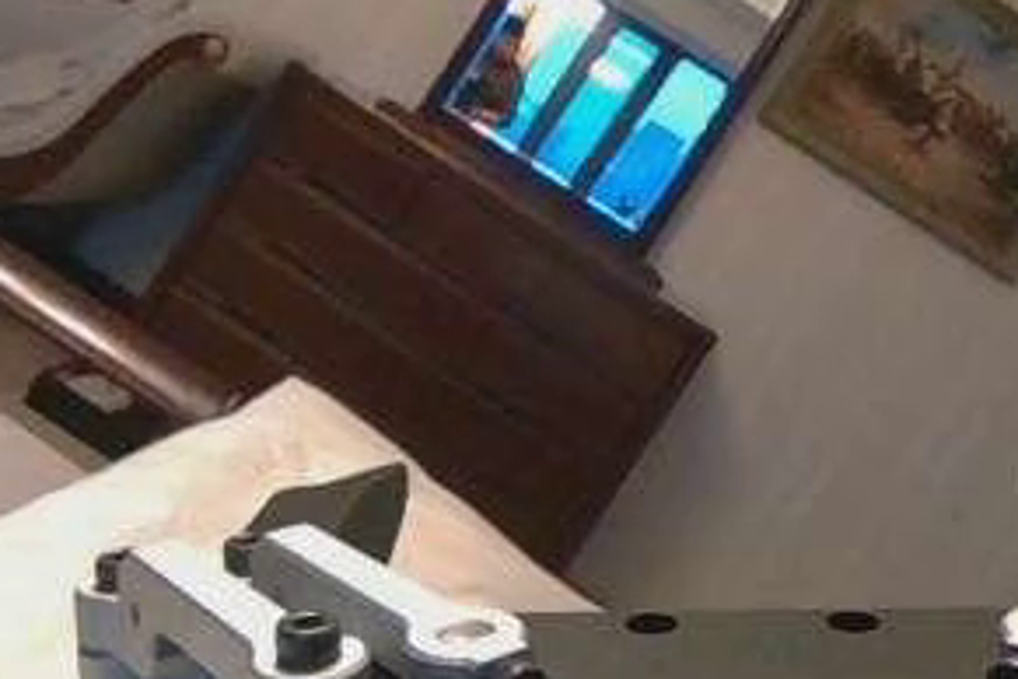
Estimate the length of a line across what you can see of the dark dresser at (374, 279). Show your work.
Physical span ~ 110.3 cm
Edges: (222, 189), (645, 442)
Span in the image = sqrt((645 - 222)**2 + (442 - 189)**2) = 493 px
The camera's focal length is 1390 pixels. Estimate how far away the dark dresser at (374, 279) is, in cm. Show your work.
Distance from the camera = focal length * physical span / span in the image = 1390 * 110.3 / 493 = 311.0 cm
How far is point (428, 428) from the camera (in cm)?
308.3
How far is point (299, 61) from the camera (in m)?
3.10
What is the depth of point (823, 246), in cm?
359.7
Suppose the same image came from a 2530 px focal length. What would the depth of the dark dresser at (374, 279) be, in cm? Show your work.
Distance from the camera = focal length * physical span / span in the image = 2530 * 110.3 / 493 = 566.0 cm
